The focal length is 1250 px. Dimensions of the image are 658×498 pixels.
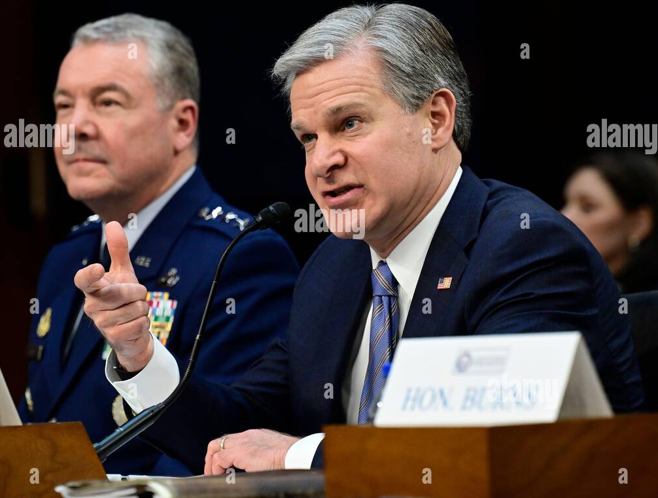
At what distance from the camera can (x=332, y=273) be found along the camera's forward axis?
2.43 metres

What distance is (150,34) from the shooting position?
10.5 feet

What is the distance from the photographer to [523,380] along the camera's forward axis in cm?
138

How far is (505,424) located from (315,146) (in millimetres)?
1059

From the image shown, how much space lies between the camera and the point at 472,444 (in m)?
1.30

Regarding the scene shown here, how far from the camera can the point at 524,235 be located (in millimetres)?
2051

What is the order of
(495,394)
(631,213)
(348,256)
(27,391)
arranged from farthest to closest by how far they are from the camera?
(631,213) > (27,391) > (348,256) > (495,394)

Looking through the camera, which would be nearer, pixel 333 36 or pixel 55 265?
pixel 333 36

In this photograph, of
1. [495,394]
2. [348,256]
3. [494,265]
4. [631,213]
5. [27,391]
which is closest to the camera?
[495,394]

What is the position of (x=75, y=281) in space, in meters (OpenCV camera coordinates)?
(-0.41, 0.05, 2.00)

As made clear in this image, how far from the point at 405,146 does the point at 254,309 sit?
26.4 inches

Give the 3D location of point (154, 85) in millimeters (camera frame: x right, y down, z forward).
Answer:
(-443, -413, 3171)

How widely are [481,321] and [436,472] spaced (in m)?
0.70

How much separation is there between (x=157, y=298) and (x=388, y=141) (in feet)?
2.67

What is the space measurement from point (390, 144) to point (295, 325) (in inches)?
16.6

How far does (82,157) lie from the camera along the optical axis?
3.11 m

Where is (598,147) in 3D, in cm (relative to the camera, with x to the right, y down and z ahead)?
(104, -39, 484)

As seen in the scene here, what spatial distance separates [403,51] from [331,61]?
13 cm

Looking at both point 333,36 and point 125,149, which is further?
point 125,149

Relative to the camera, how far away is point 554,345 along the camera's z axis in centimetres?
139

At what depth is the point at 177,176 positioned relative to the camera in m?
3.17

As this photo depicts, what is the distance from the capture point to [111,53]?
314 cm

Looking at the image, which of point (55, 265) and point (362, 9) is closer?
point (362, 9)
